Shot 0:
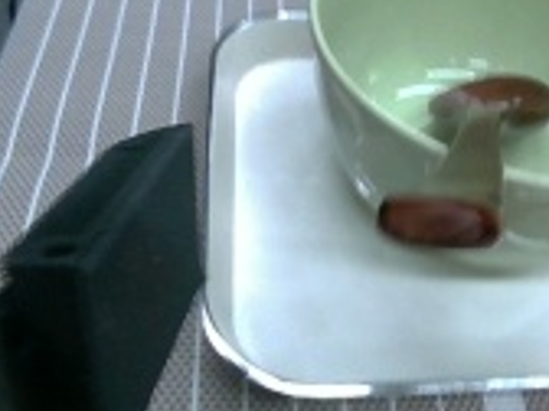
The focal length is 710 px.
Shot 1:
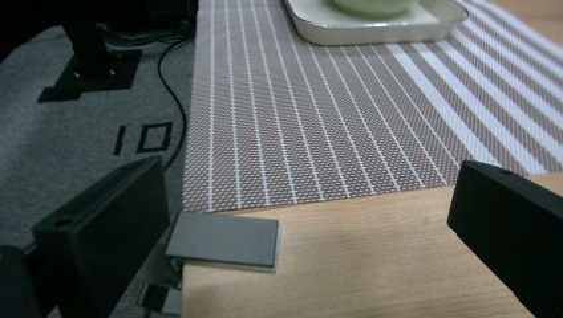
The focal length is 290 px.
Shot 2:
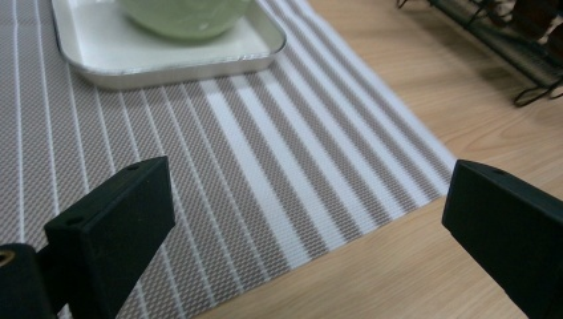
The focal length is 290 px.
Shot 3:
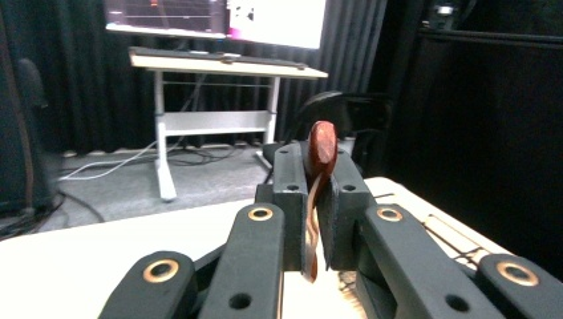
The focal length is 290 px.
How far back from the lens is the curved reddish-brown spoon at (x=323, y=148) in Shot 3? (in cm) Roughly 8.9 centimetres.
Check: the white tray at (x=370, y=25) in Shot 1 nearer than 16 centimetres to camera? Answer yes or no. no
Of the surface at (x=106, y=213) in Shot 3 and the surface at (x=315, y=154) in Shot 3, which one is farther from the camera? The surface at (x=106, y=213) in Shot 3.
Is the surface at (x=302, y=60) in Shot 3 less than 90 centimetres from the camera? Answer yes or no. no
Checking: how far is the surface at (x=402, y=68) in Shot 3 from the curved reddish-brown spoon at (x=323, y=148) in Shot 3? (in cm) It's about 148.3 centimetres.
